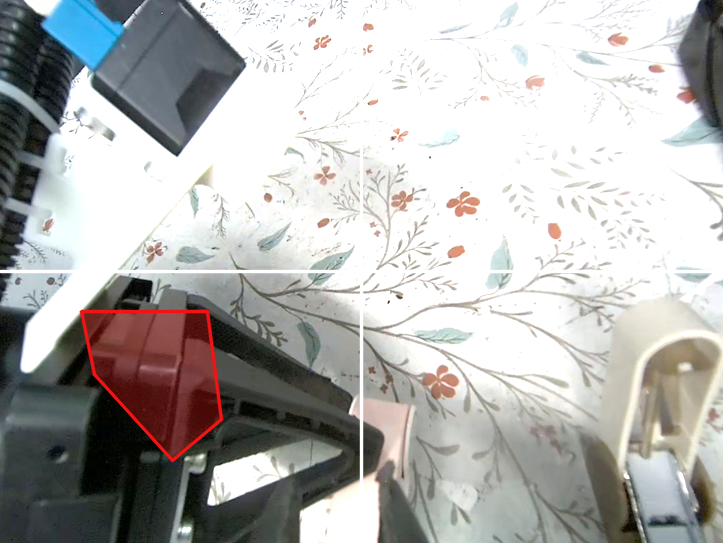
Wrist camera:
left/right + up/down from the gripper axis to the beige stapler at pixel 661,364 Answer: The in-plane displacement between the gripper axis and the beige stapler at pixel 661,364 amounts to 9.1 cm right and 2.1 cm up.
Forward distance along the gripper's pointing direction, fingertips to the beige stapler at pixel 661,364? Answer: Moving straight along its axis, the tool tip reaches the level of the beige stapler at pixel 661,364 after 2.2 cm.
